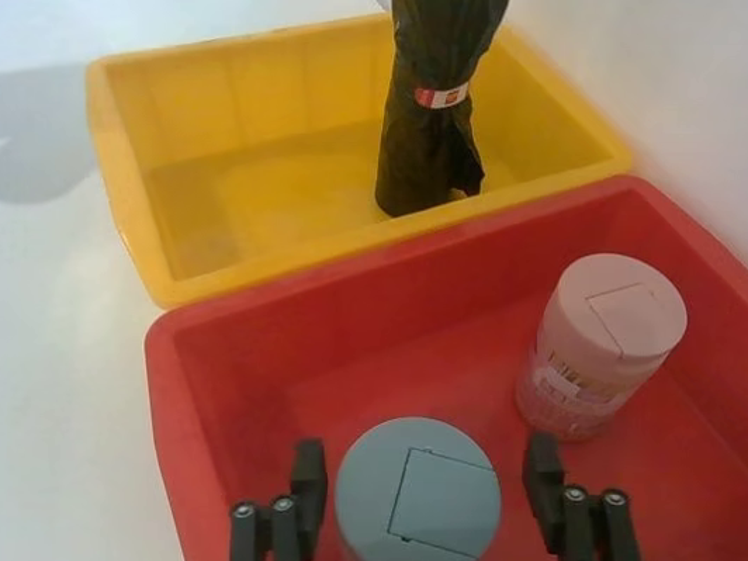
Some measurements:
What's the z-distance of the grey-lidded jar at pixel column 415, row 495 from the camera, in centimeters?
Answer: 15.7 cm
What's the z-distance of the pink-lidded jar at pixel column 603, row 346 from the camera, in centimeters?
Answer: 19.4 cm
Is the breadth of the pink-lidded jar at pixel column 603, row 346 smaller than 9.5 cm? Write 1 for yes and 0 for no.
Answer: 1
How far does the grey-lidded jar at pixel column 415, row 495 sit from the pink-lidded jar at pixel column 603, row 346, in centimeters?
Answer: 8.7 cm
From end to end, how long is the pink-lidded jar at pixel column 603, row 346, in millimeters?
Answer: 85 mm
